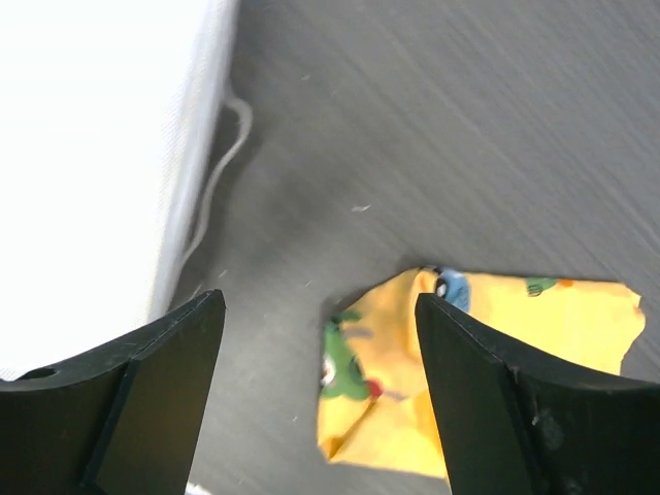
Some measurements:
Question: What is the distance between the camera and the cloth at (376, 420)? I need it in centimetres.
Answer: 30

Question: Before grasping the cloth at (376, 420), should you move the gripper right? Return a boolean.
Answer: true

